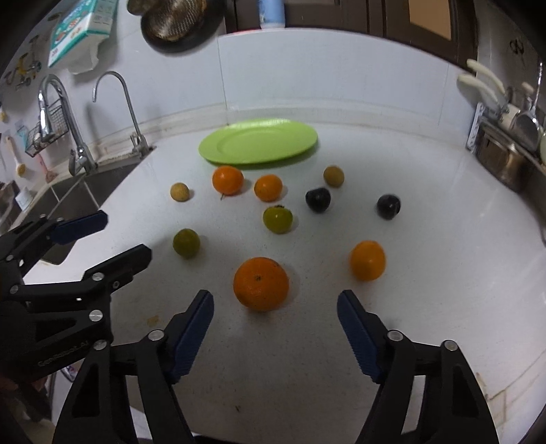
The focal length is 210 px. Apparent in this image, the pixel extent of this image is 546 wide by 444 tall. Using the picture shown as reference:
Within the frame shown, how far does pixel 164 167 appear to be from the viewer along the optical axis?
36.1 centimetres

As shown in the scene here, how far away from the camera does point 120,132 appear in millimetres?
501

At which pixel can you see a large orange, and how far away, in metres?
(261, 284), 0.138 metres

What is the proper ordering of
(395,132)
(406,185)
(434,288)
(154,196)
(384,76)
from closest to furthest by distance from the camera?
(434,288) → (406,185) → (154,196) → (384,76) → (395,132)

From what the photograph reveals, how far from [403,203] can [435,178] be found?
0.434 ft

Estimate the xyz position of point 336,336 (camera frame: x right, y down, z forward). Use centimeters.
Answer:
(4.7, 8.4, 13.5)

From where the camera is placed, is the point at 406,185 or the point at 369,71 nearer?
the point at 406,185

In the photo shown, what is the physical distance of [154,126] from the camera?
1.611ft

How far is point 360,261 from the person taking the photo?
0.514 ft

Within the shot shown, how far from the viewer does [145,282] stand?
179mm

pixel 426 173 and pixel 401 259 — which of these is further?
pixel 426 173

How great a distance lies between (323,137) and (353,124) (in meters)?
0.132

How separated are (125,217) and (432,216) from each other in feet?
1.390

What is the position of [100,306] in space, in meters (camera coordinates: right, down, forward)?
(-0.082, 0.038, 0.070)

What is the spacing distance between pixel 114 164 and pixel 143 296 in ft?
1.733

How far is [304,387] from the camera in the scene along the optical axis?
0.358 ft

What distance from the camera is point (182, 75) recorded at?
1.320 feet

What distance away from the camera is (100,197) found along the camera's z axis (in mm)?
526
